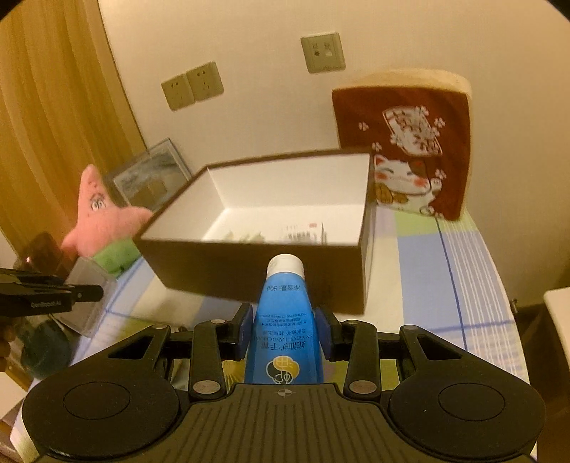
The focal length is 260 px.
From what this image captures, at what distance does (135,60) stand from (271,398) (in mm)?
829

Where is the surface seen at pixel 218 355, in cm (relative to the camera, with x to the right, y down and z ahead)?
(-1.9, 3.2, 7.3)

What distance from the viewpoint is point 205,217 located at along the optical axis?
54.4 centimetres

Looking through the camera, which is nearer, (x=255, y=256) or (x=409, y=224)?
(x=255, y=256)

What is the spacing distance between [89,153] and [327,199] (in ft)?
1.902

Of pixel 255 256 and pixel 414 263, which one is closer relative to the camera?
pixel 255 256

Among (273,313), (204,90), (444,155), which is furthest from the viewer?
(204,90)

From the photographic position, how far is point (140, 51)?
50.3cm

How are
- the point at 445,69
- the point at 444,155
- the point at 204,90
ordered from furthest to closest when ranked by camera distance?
the point at 204,90 → the point at 445,69 → the point at 444,155

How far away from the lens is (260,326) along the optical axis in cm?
12.6

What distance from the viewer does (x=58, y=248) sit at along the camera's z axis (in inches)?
14.31

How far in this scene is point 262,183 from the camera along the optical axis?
20.58 inches

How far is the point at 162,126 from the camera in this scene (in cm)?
65.2

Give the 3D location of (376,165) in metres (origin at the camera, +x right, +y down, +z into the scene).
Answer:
(0.159, -0.138, 0.423)

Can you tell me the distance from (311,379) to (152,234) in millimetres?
392

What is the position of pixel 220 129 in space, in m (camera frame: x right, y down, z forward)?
(-0.164, -0.305, 0.635)

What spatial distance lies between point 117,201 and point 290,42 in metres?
0.561

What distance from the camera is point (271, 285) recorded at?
0.148 m

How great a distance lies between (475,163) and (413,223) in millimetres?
343

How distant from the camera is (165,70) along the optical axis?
1.773ft

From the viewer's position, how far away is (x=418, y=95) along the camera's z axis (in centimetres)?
29.7

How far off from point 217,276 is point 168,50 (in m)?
0.601

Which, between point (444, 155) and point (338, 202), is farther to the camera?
point (338, 202)
